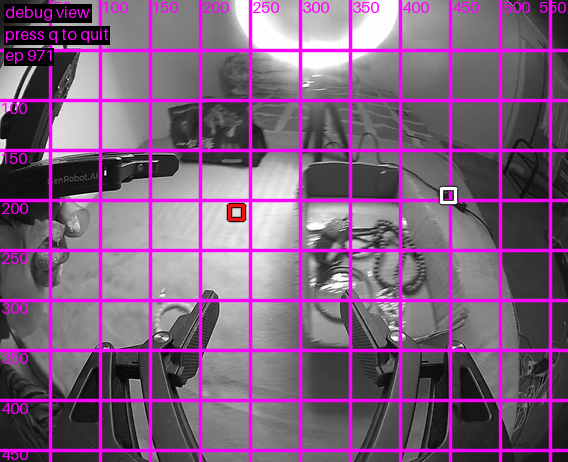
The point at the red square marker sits 13.9 inches from the camera.
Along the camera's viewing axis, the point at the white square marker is 13.1 inches out.
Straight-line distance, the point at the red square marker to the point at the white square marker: 16.0 inches.
